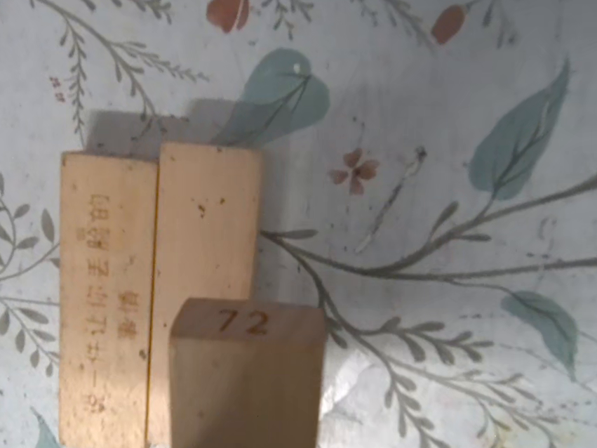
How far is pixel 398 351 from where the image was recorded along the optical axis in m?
0.131

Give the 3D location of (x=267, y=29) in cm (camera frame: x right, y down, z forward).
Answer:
(-0.8, -4.5, 11.8)

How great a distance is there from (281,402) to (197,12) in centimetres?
9.0

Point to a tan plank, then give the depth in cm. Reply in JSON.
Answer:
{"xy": [247, 419], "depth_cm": 7.5}

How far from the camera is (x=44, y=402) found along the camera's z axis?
0.441ft

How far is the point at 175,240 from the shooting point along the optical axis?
11.2 cm

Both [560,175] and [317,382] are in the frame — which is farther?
[560,175]

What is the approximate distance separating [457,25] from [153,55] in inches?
2.91

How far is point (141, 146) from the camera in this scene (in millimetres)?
123

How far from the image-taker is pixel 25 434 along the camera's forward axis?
0.136 meters

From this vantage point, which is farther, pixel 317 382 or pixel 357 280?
pixel 357 280

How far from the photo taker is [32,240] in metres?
0.127

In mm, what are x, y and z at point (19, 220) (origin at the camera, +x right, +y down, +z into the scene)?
(-79, -1, 126)

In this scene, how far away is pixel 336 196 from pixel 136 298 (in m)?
0.056

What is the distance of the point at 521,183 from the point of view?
0.124m

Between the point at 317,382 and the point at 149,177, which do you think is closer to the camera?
the point at 317,382

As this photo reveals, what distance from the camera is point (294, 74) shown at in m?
0.120
